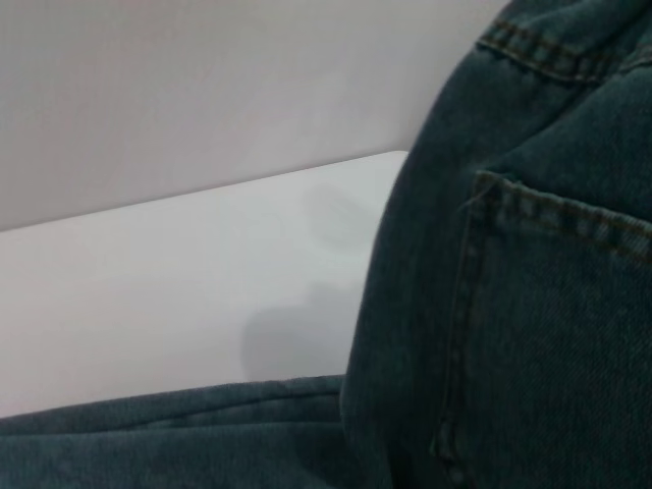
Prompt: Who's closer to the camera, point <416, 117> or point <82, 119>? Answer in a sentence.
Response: Pretty sure it's point <82, 119>.

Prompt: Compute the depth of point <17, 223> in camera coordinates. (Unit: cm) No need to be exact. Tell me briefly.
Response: Close to 35 centimetres.

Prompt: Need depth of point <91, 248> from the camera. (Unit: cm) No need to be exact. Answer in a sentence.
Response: The camera is 35 centimetres from point <91, 248>.

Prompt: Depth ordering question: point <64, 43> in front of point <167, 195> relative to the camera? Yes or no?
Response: yes

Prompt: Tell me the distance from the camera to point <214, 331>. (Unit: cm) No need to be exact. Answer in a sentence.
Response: That's 31 centimetres.

